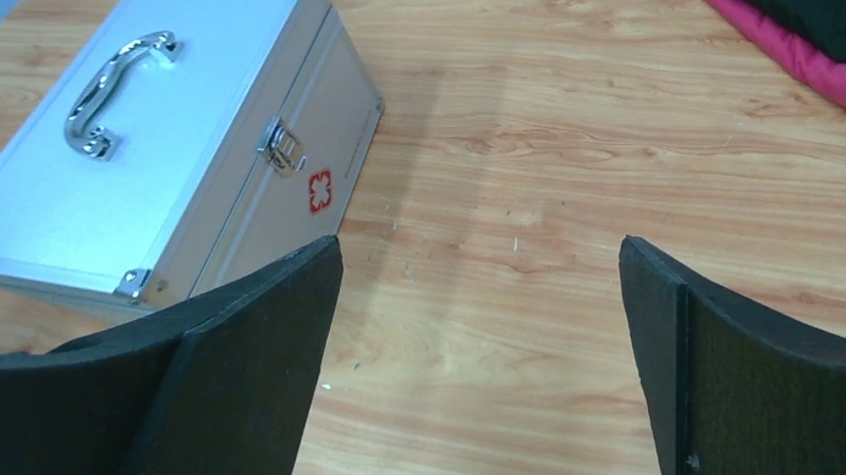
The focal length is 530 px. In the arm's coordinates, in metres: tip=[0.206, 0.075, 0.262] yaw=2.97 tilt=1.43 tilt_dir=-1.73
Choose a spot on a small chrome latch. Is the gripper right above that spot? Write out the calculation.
Small chrome latch: at (279, 145)
Spot straight below the gripper: (543, 402)
Error right in the image ≈ -0.162 m
Error up in the image ≈ 0.143 m
Image right, in the arm's axes = (cos(yaw), sin(yaw)) = (cos(2.97), sin(2.97)) = (-0.985, 0.171)
Image up, in the arm's axes = (-sin(yaw), cos(yaw)) = (-0.171, -0.985)
Move = error right × image right + error up × image up = -0.162 × (-0.985, 0.171) + 0.143 × (-0.171, -0.985) = (0.135, -0.169) m
Goal = tip + move = (0.206, 0.075) + (0.135, -0.169) = (0.341, -0.094) m
Length of the move = √(0.135² + (-0.169)²) = 0.216 m
Lined up (within 0.02 m)? 0.216 ≥ 0.02, so no
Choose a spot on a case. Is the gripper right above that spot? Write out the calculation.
Case: at (175, 170)
Spot straight below the gripper: (543, 402)
Error right in the image ≈ -0.199 m
Error up in the image ≈ 0.105 m
Image right, in the arm's axes = (cos(yaw), sin(yaw)) = (cos(2.97), sin(2.97)) = (-0.985, 0.171)
Image up, in the arm's axes = (-sin(yaw), cos(yaw)) = (-0.171, -0.985)
Move = error right × image right + error up × image up = -0.199 × (-0.985, 0.171) + 0.105 × (-0.171, -0.985) = (0.178, -0.137) m
Goal = tip + move = (0.206, 0.075) + (0.178, -0.137) = (0.384, -0.062) m
Length of the move = √(0.178² + (-0.137)²) = 0.225 m
Lined up (within 0.02 m)? 0.225 ≥ 0.02, so no
